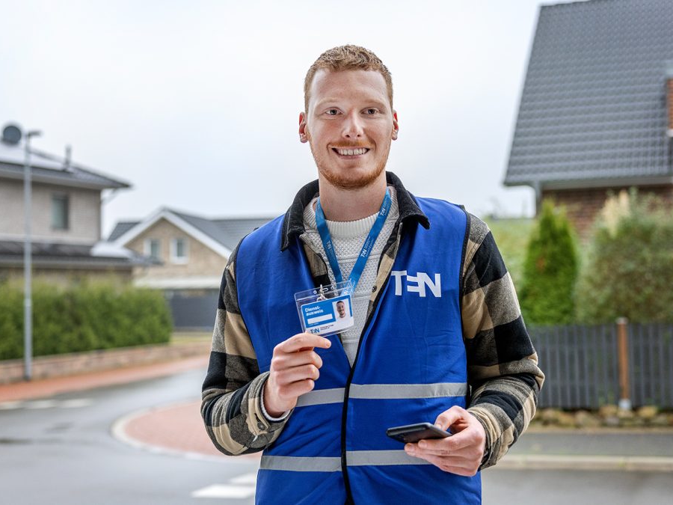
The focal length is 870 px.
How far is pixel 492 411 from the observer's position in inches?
79.7

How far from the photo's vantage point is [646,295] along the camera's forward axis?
12.1 metres

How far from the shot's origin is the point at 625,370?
39.5 ft

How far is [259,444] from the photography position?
85.0 inches

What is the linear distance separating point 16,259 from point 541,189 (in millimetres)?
17823

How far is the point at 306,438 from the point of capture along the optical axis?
2080mm

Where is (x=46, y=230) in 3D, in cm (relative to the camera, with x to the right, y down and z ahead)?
(-994, -77, 3001)

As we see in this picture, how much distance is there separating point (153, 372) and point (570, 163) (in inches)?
510

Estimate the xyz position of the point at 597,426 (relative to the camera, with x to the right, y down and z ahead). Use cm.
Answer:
(355, 237, 1176)

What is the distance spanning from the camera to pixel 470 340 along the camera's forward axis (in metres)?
2.18

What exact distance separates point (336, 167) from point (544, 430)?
33.7ft

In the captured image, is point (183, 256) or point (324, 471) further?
point (183, 256)

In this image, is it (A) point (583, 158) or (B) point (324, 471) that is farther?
(A) point (583, 158)

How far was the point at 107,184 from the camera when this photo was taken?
105ft

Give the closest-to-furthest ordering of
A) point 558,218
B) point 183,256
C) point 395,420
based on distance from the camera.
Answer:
point 395,420
point 558,218
point 183,256

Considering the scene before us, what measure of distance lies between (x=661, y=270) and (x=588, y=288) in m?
1.06

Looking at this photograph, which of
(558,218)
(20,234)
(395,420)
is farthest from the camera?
(20,234)

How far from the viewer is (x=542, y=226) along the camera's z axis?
12796 mm

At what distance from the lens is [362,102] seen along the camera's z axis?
7.19 feet

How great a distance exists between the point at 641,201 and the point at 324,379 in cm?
1363

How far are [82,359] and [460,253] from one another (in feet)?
74.6

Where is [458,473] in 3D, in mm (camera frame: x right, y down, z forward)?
(276, 501, 1966)
